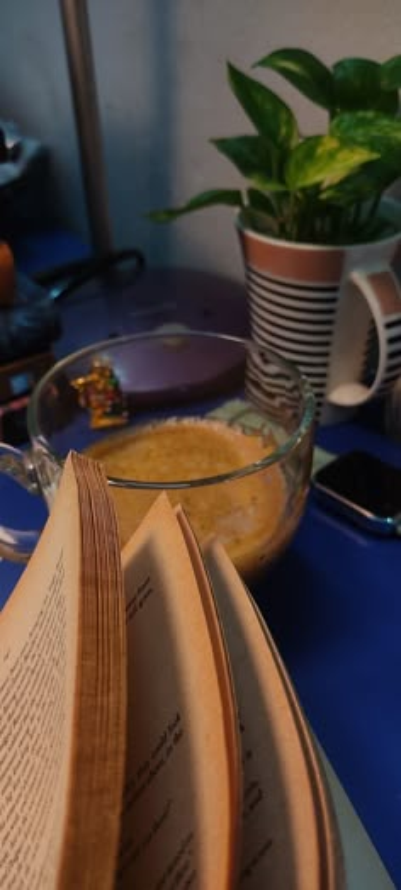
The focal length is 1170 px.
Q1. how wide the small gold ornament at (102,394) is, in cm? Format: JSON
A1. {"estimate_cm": 2.1}

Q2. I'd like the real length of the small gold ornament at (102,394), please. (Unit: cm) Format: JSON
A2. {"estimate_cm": 3.3}

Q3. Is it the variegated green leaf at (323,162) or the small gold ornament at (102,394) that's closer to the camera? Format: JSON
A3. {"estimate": "variegated green leaf"}

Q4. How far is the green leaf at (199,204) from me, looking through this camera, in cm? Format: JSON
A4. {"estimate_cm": 52.7}

